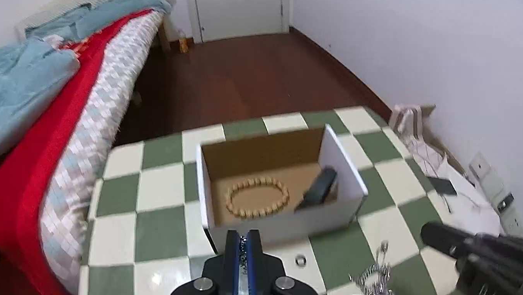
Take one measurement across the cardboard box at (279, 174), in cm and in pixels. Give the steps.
Real span ≈ 13.9 cm
Edges: (273, 134), (289, 239)
Span in the image = √((289 - 273)² + (239 - 134)²) = 106 px
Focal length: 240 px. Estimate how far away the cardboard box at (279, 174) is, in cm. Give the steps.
Distance = focal length × real span / span in the image = 240 × 13.9 / 106 = 31.5 cm
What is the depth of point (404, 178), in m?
0.330
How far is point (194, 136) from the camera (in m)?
0.426
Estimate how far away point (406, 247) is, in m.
0.257
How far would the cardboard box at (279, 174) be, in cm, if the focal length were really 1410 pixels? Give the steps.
Distance = focal length × real span / span in the image = 1410 × 13.9 / 106 = 184.9 cm
